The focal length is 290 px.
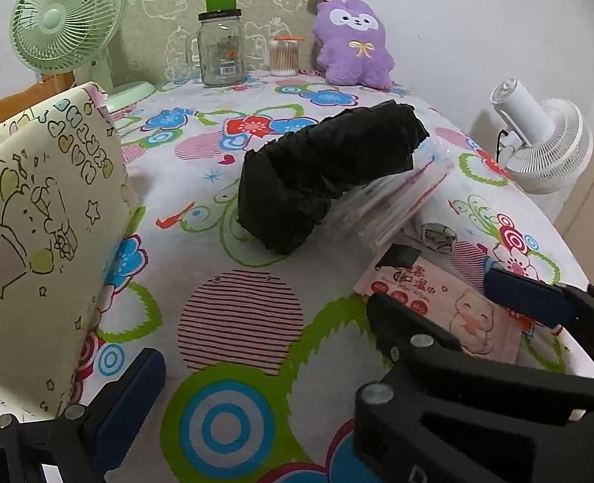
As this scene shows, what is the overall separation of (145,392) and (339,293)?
0.097 m

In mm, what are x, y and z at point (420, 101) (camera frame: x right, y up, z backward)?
(210, 240, -421)

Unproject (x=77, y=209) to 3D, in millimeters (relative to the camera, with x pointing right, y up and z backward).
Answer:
(-103, 18, -108)

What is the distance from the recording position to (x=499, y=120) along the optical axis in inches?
24.92

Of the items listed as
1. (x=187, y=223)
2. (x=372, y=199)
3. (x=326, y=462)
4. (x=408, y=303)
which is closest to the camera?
(x=326, y=462)

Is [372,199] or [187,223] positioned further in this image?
[187,223]

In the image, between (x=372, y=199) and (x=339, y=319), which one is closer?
(x=339, y=319)

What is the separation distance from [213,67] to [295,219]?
410 millimetres

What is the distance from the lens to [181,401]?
96 millimetres

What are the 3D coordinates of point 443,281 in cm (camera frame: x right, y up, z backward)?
(7.5, -1.9, -13.4)

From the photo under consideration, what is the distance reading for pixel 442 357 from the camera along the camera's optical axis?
0.063 m

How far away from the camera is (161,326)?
0.121 m

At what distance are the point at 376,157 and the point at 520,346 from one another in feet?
0.411

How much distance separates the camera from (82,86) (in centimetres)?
10.9

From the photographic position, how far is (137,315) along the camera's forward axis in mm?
124

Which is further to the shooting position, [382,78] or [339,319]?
[382,78]

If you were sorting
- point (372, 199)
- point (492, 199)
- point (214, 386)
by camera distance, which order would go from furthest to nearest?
point (492, 199) → point (372, 199) → point (214, 386)

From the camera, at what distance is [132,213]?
0.568ft

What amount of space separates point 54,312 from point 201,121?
0.913ft

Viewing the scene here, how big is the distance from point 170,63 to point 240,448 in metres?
0.672

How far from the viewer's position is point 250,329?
12.3 centimetres

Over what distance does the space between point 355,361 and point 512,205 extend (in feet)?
0.701

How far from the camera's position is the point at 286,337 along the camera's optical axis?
0.396ft
